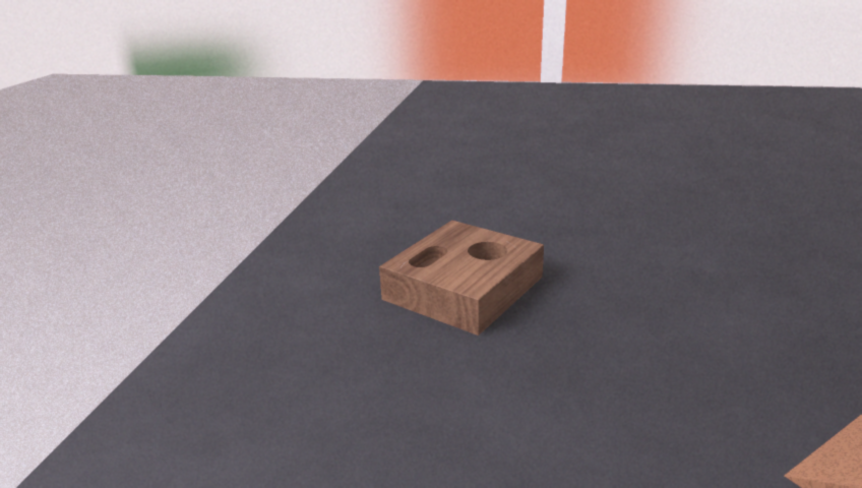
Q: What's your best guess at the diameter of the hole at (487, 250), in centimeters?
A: 2.8
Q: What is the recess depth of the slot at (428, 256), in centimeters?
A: 1.0
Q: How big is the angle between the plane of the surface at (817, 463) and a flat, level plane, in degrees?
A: 32
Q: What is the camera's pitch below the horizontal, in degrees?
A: 27
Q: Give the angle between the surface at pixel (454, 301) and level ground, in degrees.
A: 90
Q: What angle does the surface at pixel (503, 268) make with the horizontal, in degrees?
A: 1
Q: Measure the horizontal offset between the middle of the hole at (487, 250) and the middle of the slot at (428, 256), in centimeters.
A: 4.2
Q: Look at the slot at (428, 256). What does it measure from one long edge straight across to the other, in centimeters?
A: 1.7
